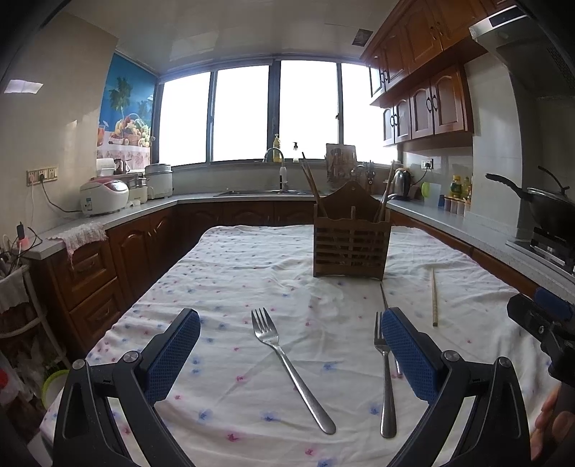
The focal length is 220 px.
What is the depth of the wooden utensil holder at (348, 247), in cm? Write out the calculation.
Real size: about 14.3 cm
Opposite edges: (313, 240), (388, 244)
Apparent size = sqrt((388 - 313)^2 + (244 - 240)^2) = 75 px
Distance from the camera = focal length * real size / apparent size = 220 * 14.3 / 75 = 41.9 cm
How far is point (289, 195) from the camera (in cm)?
143.7
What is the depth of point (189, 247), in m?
1.532
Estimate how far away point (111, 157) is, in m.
1.294
